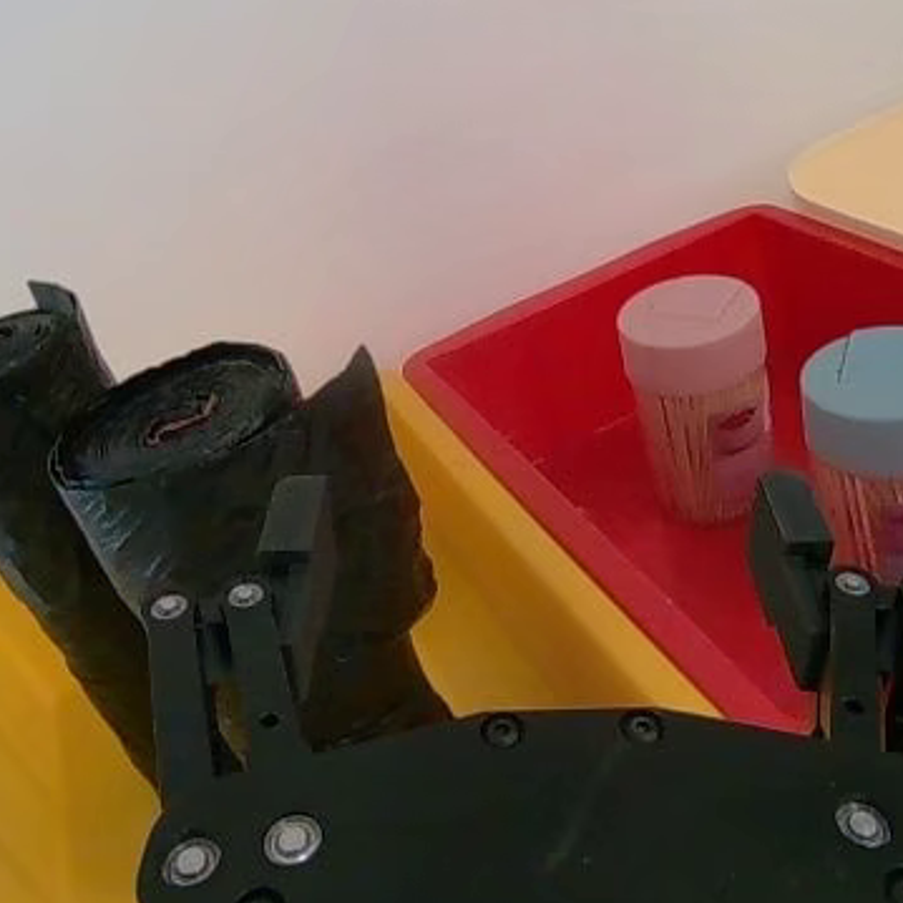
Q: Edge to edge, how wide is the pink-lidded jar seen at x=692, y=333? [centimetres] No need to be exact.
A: Approximately 5 centimetres.
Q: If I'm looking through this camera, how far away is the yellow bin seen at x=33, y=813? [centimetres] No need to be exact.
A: The camera is 30 centimetres from the yellow bin seen at x=33, y=813.
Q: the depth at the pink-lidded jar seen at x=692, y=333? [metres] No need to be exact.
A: Looks like 0.33 metres.
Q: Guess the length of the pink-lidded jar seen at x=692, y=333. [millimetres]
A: About 90 millimetres, I think.
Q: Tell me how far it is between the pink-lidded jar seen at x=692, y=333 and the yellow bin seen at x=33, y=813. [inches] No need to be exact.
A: Roughly 10 inches.
